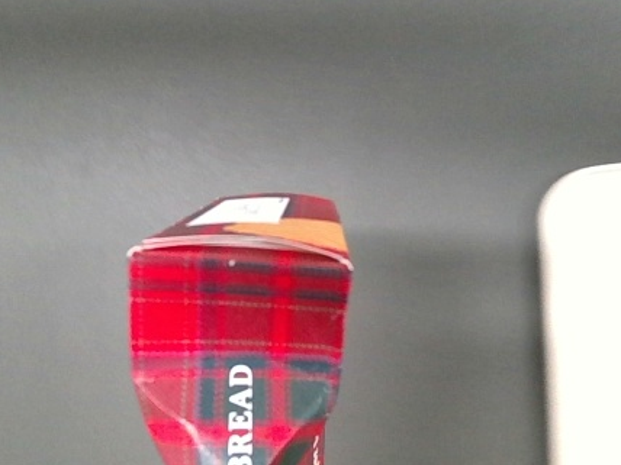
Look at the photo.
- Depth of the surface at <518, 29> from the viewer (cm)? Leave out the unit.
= 39.0
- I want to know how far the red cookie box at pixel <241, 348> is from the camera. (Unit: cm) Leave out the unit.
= 9.7
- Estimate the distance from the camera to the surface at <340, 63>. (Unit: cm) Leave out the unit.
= 39.1
